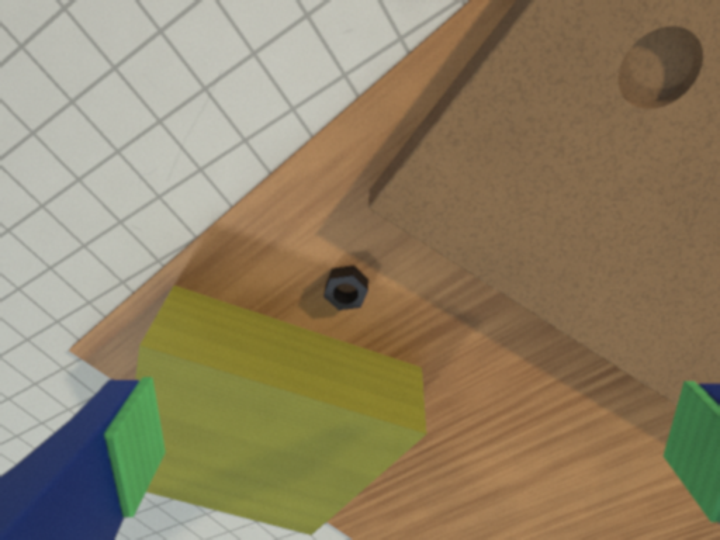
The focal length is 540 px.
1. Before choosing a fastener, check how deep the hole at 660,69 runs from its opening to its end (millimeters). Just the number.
4
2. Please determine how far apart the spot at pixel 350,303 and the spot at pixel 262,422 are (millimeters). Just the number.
52
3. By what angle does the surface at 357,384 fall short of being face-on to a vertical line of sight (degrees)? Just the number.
90
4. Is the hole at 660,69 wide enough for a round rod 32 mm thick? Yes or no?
no
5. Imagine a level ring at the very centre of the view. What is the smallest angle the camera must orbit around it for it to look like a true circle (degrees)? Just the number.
34
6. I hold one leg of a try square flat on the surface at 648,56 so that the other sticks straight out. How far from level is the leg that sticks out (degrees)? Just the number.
90
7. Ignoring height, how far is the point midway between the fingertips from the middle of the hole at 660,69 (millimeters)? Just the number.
75
